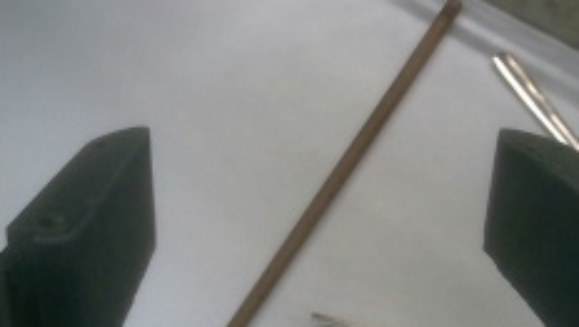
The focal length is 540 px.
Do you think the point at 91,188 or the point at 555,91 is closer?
the point at 91,188

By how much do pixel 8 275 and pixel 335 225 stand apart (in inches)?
5.88

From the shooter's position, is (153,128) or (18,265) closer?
(18,265)

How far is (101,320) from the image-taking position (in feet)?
0.25

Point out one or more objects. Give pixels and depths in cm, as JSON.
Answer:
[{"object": "stick", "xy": [330, 188], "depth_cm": 21.1}]

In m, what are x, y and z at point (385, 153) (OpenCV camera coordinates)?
(0.038, -0.004, 0.218)

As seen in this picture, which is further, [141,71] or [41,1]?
[41,1]

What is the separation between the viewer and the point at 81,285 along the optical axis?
0.07 meters

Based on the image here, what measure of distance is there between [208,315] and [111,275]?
4.77 inches

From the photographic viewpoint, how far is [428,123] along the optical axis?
0.729 ft

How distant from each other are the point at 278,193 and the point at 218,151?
0.03 m

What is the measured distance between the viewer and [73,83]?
252 millimetres

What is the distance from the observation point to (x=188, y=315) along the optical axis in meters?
0.20

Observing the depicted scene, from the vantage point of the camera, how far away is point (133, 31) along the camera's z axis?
26.4 centimetres

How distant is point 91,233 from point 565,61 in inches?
8.63

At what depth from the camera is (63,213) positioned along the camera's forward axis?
71mm

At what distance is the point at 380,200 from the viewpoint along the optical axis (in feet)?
0.69

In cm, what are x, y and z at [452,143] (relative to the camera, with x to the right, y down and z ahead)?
(6.5, -0.8, 21.7)
